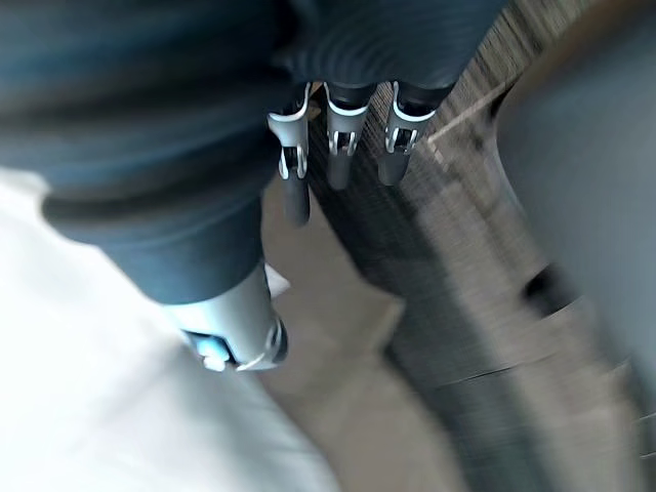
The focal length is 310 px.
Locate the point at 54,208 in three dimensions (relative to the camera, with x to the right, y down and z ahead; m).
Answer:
(-0.066, -0.012, 0.077)

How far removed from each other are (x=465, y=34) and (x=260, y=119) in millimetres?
45

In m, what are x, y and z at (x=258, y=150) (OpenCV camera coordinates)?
(-0.016, -0.029, 0.084)

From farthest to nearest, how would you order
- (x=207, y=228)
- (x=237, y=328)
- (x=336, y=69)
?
(x=237, y=328) > (x=207, y=228) > (x=336, y=69)

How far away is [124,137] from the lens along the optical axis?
0.058 meters

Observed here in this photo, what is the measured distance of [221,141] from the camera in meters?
0.076

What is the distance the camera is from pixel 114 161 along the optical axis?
6.2 cm

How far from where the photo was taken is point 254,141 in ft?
0.272

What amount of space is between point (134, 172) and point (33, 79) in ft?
0.095

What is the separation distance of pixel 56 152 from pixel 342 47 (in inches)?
2.21

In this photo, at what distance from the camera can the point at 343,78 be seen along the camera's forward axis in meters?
0.069

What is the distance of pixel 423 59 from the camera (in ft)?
0.220

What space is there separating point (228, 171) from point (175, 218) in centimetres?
1.8

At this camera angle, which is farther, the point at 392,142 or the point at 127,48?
the point at 392,142

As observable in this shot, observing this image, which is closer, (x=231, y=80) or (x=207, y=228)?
(x=231, y=80)

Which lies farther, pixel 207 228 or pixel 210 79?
pixel 207 228

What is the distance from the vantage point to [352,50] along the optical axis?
62 millimetres

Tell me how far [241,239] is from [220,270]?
1.4 cm

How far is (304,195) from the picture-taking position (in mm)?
175

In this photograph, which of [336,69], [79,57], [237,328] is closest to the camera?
[79,57]

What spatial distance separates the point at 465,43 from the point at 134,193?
0.082 metres

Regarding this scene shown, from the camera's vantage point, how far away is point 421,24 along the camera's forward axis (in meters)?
0.059

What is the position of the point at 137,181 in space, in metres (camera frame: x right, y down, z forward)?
(-0.043, -0.018, 0.073)
